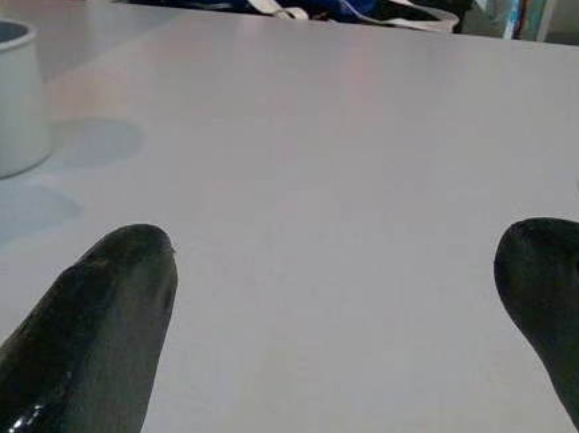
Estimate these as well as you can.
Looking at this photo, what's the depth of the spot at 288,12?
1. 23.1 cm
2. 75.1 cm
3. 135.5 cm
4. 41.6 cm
2. 75.1 cm
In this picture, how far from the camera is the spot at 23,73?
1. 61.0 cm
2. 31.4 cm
2. 31.4 cm
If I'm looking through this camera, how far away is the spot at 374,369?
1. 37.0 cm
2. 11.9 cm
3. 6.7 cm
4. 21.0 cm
4. 21.0 cm
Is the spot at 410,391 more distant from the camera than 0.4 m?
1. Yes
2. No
2. No
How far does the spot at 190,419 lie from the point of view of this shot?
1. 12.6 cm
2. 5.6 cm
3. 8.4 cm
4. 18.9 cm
4. 18.9 cm
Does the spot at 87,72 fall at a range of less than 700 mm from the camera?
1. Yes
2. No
1. Yes
